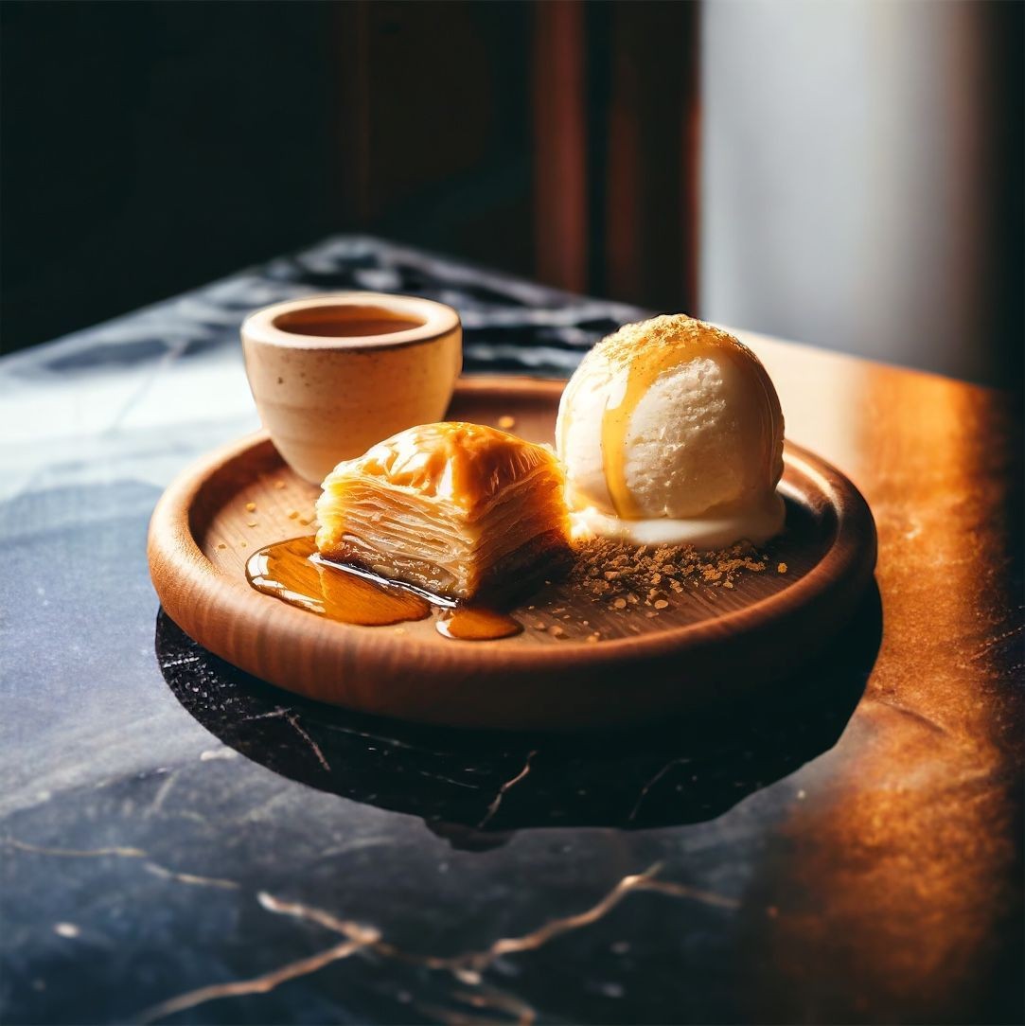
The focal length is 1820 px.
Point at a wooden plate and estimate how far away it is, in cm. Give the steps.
Position in the image: (534, 660)
Edges: (154, 583), (846, 613)
Span in pixels = sqrt((846 - 154)^2 + (613 - 583)^2) = 693 px
Real span: about 17.8 cm
Distance = focal length * real span / span in pixels = 1820 * 17.8 / 693 = 46.7 cm
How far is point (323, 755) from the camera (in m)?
0.449
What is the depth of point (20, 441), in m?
0.656
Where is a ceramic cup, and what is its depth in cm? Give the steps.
Position in the image: (349, 373)
Edges: (255, 398), (462, 340)
Span in pixels = sqrt((462 - 255)^2 + (398 - 340)^2) = 215 px
Real span: about 6.8 cm
Distance = focal length * real span / span in pixels = 1820 * 6.8 / 215 = 57.6 cm
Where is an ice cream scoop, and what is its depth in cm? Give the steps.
Position in the image: (672, 437)
Edges: (600, 343), (754, 541)
Span in pixels = sqrt((754 - 600)^2 + (541 - 343)^2) = 251 px
Real span: about 7.3 cm
Distance = focal length * real span / span in pixels = 1820 * 7.3 / 251 = 52.9 cm
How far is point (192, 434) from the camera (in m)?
0.672
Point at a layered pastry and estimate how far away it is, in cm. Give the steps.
Position in the image: (449, 511)
Edges: (317, 509), (565, 513)
Span in pixels = sqrt((565 - 317)^2 + (513 - 509)^2) = 248 px
Real span: about 6.9 cm
Distance = focal length * real span / span in pixels = 1820 * 6.9 / 248 = 50.6 cm
